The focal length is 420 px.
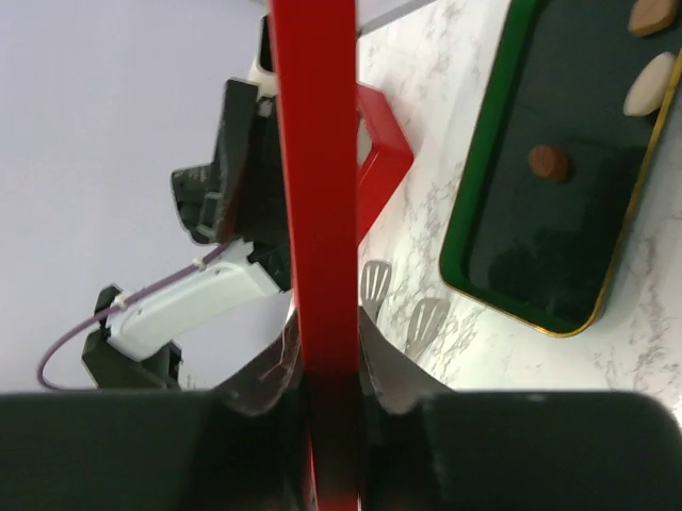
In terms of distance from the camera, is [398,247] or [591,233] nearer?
[591,233]

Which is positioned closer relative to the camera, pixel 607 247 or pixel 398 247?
pixel 607 247

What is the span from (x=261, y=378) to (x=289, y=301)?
0.914 meters

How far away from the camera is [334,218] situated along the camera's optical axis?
0.075 meters

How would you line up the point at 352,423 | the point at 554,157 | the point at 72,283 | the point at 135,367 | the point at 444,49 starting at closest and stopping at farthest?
the point at 352,423 → the point at 554,157 → the point at 135,367 → the point at 444,49 → the point at 72,283

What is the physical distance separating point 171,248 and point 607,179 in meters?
0.774

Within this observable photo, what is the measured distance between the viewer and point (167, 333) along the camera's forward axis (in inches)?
17.13

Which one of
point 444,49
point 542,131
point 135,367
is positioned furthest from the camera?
point 444,49

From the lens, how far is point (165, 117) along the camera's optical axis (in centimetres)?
78.5

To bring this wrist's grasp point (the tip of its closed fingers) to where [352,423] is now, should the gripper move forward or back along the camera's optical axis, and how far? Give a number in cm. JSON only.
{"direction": "back", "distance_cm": 5.0}

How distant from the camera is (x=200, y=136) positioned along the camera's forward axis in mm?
817

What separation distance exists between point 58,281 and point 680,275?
93.0 cm

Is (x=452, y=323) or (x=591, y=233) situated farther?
(x=452, y=323)

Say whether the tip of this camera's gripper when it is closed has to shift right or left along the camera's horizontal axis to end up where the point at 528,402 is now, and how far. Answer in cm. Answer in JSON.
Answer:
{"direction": "right", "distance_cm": 1.7}

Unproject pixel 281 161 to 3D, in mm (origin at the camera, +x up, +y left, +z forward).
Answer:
(62, 37, 271)

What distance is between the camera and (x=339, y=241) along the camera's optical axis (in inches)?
3.05

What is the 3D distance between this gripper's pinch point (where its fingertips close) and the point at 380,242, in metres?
0.464

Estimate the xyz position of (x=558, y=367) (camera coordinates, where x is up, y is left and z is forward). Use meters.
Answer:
(-0.087, -0.173, 0.325)

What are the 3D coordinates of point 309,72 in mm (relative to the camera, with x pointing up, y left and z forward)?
(28, 5, 63)

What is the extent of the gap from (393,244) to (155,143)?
0.519m

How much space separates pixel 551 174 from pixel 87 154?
768mm

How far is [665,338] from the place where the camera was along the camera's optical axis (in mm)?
263

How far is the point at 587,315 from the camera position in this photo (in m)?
0.307

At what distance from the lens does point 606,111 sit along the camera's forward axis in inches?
12.67

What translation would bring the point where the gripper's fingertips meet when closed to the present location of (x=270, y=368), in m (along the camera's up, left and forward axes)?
(-0.003, 0.013, -0.060)

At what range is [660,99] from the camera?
0.274m

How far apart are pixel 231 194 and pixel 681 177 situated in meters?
0.291
